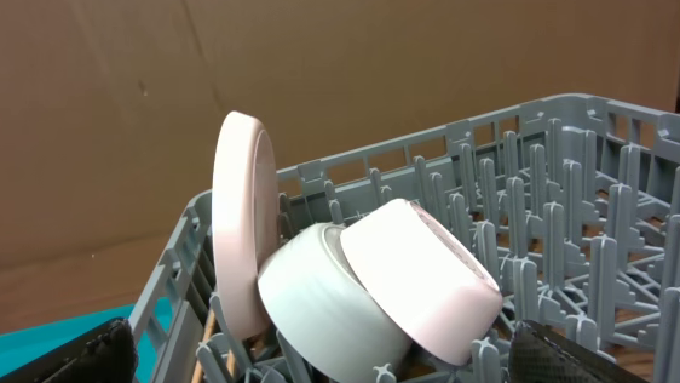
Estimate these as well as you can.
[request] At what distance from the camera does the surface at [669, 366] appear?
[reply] Approximately 230 mm.
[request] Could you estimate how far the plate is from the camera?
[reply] Close to 237 mm.
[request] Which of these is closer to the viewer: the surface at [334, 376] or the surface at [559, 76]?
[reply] The closer one is the surface at [334, 376].
